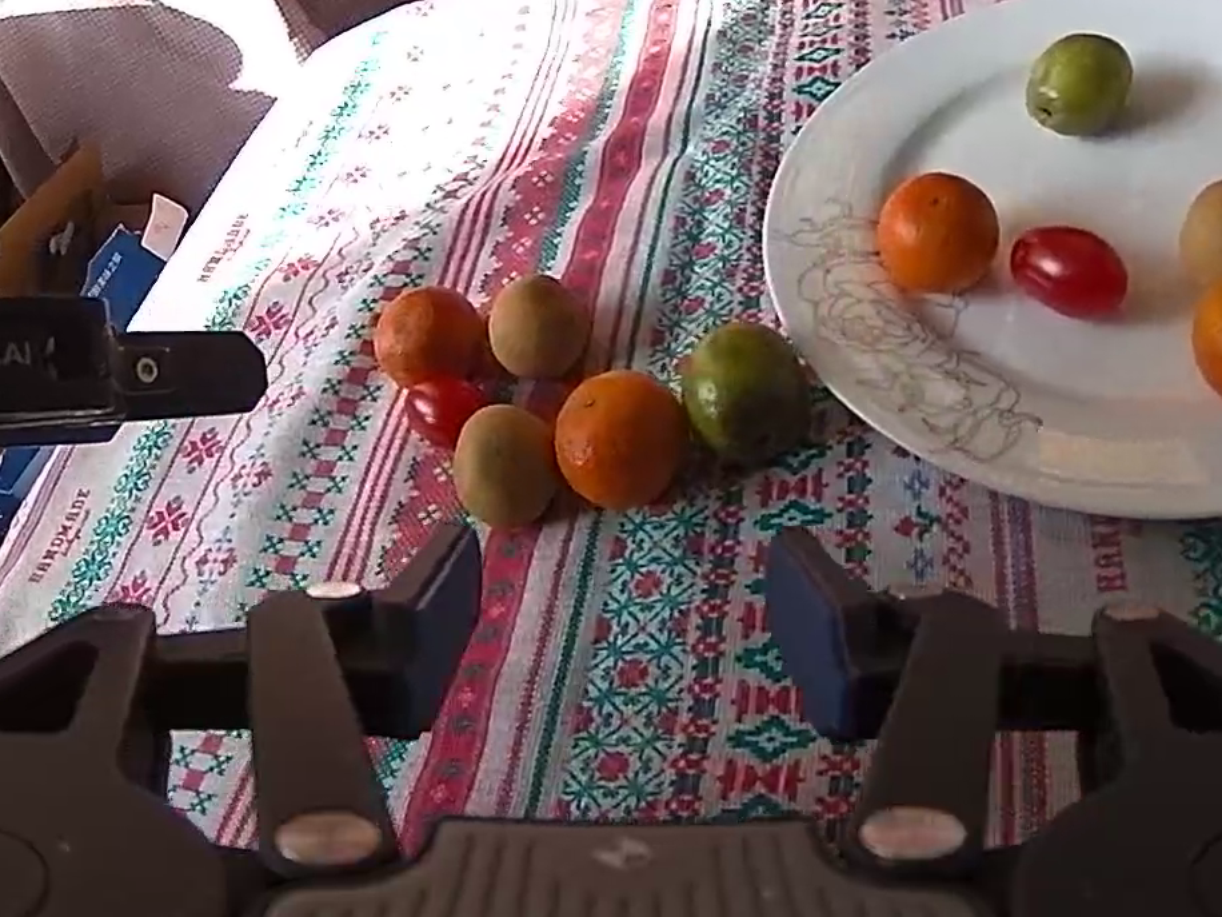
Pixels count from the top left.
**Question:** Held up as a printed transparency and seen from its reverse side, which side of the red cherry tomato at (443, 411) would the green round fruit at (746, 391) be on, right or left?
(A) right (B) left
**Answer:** B

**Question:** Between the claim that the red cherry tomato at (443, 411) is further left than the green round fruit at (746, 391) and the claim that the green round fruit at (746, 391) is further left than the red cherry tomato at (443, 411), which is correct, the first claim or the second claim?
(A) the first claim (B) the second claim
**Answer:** A

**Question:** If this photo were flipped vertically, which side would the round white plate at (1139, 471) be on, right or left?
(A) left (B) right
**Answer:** B

